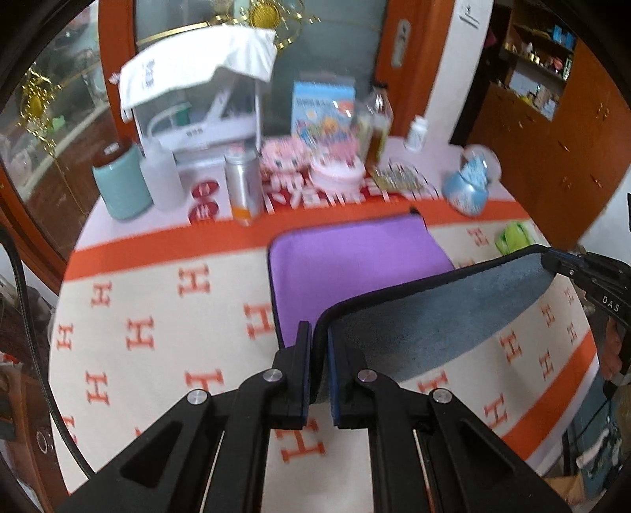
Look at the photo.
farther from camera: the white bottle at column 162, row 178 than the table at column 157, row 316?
yes
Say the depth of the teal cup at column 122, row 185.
30.1 cm
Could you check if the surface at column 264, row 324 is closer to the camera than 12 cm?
no
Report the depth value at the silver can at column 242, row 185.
31.6 cm
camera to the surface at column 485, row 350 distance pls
28.0 cm
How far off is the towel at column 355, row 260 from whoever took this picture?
34.1 cm
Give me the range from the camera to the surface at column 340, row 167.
40.9 cm
